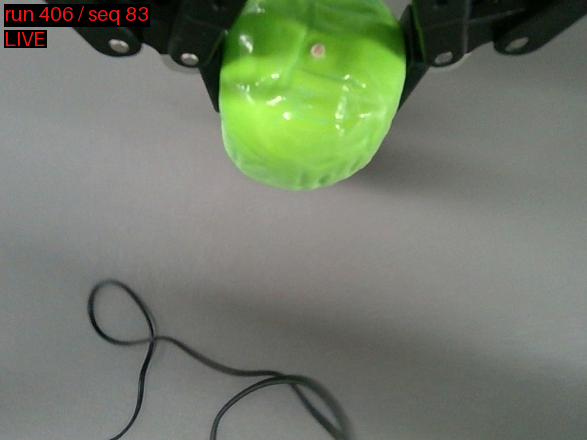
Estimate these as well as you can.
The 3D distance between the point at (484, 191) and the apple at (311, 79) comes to three hundred six millimetres.
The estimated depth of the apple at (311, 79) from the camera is one hundred eight millimetres.
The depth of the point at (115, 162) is three hundred fifty-two millimetres.
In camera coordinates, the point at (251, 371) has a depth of three hundred forty-four millimetres.
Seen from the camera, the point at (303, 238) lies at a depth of three hundred fifty-one millimetres.
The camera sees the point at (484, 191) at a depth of three hundred fifty-six millimetres.
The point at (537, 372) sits three hundred forty-eight millimetres from the camera.
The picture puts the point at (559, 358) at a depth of three hundred forty-nine millimetres.
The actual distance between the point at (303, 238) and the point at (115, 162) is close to one hundred ninety-four millimetres.
